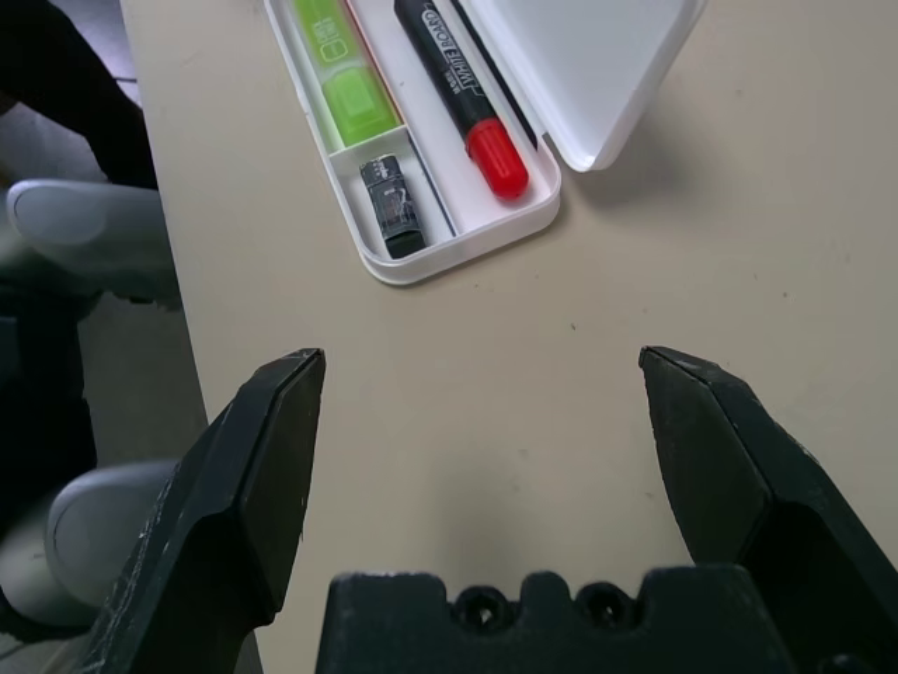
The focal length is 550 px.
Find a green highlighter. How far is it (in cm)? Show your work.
Position in the image: (354, 90)
Endpoints: (318, 75), (366, 55)
Apparent span = sqrt((366 - 318)^2 + (75 - 55)^2) = 52 px
Real span ≈ 2.4 cm
Depth = focal length * real span / apparent span = 550 * 2.4 / 52 = 25.4 cm
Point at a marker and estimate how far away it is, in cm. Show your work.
Position in the image: (487, 143)
Endpoints: (446, 104), (480, 86)
Apparent span = sqrt((480 - 446)^2 + (104 - 86)^2) = 38 px
Real span ≈ 1.7 cm
Depth = focal length * real span / apparent span = 550 * 1.7 / 38 = 24.6 cm
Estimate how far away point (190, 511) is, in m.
0.07
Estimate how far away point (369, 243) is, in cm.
22.7
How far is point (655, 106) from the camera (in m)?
0.24
